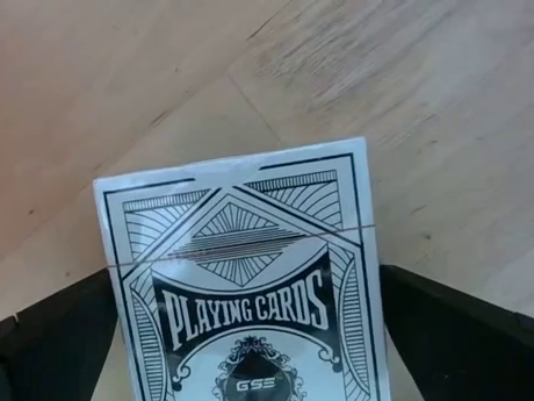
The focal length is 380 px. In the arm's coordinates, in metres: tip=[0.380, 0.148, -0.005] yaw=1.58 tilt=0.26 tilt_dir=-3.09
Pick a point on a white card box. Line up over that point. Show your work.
White card box: pixel (246, 289)
Where the gripper would land: (246, 278)
Offset right in the picture ≈ -0.001 m
Offset up in the picture ≈ 0.003 m
Picture right, in the arm's axes = (cos(yaw), sin(yaw)) = (cos(1.58), sin(1.58)) = (-0.009, 1.000)
Picture up, in the arm's axes = (-sin(yaw), cos(yaw)) = (-1.000, -0.009)
Move = offset right × picture right + offset up × picture up = -0.001 × (-0.009, 1.000) + 0.003 × (-1.000, -0.009) = (-0.003, -0.001) m
Target = tip + move = (0.380, 0.148) + (-0.003, -0.001) = (0.377, 0.147) m
Distance to move = √((-0.003)² + (-0.001)²) = 0.003 m
Already lined up (within 0.02 m)? 0.003 < 0.02, so yes
